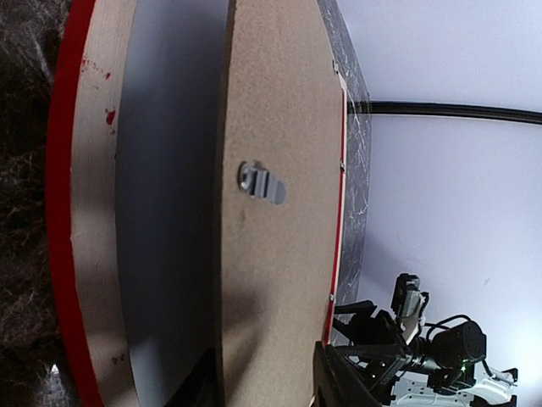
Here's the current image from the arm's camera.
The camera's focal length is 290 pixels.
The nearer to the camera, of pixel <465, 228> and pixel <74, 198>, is pixel <74, 198>.
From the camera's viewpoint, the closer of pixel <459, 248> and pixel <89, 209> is pixel <89, 209>.
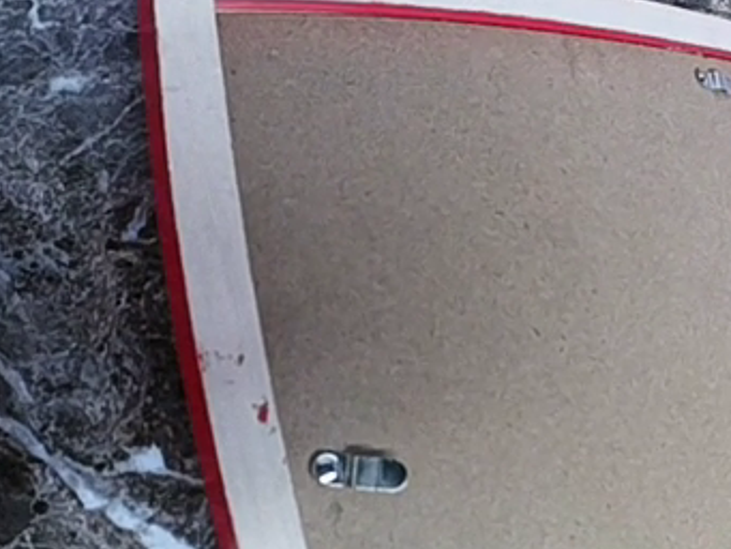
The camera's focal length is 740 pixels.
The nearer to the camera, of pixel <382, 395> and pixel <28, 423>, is pixel <28, 423>.
